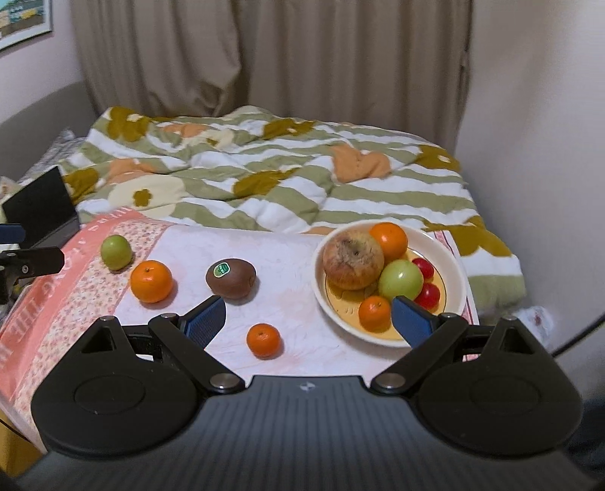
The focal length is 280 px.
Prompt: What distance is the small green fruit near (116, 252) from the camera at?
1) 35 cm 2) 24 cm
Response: 1) 35 cm

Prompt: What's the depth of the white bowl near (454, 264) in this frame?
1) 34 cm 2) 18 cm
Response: 1) 34 cm

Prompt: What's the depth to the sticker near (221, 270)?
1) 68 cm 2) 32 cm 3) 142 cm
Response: 2) 32 cm

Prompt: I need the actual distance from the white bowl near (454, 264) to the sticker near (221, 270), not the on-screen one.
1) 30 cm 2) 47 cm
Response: 1) 30 cm

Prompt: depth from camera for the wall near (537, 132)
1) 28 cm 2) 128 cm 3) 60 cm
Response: 3) 60 cm

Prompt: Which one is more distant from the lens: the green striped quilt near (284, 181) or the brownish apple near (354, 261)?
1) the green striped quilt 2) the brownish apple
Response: 1) the green striped quilt

